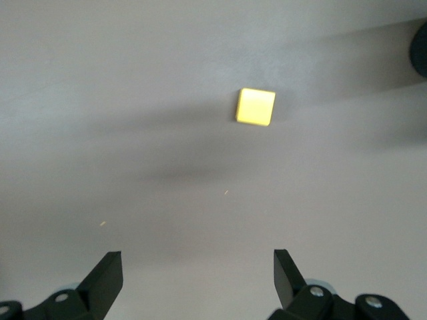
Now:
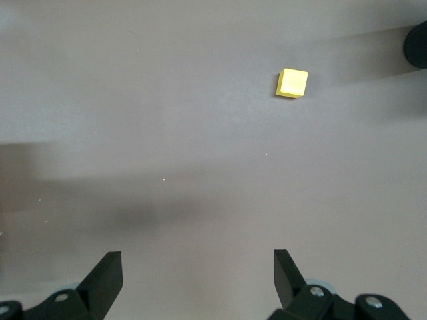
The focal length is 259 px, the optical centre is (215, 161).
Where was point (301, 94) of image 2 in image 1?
[267, 121]
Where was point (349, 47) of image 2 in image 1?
[335, 50]
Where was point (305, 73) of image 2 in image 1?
[272, 94]
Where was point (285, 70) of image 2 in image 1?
[245, 91]
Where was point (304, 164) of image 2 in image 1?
[275, 204]
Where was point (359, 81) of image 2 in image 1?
[348, 98]
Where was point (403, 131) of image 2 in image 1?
[402, 161]
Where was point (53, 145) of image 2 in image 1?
out of view
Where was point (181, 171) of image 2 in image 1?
[121, 215]
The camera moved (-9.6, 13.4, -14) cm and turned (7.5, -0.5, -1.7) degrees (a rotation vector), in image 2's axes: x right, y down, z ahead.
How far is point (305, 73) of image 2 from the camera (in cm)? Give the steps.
In image 1: (272, 94)
Lens distortion: small
Without the rotation = (272, 94) rotated by (-7.5, 0.5, 1.7) degrees = (274, 131)
Disparity in y = 131 - 73 = 58 px
Pixels from centre = 131 - 161 = -30 px
Depth = (focal length × move down - pixels from centre × move ahead) / disparity = (259 × 13.4 - (-30) × (-14)) / 58 = (3470.6 - 420) / 58 = 3050.6 / 58 = 52.6 cm
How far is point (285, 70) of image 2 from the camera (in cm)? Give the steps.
In image 1: (245, 91)
Lens distortion: small
Without the rotation = (245, 91) rotated by (-7.5, 0.5, 1.7) degrees = (248, 127)
Disparity in y = 127 - 70 = 57 px
Pixels from centre = 127 - 161 = -34 px
Depth = (focal length × move down - pixels from centre × move ahead) / disparity = (259 × 13.4 - (-34) × (-14)) / 57 = (3470.6 - 476) / 57 = 2994.6 / 57 = 52.5 cm
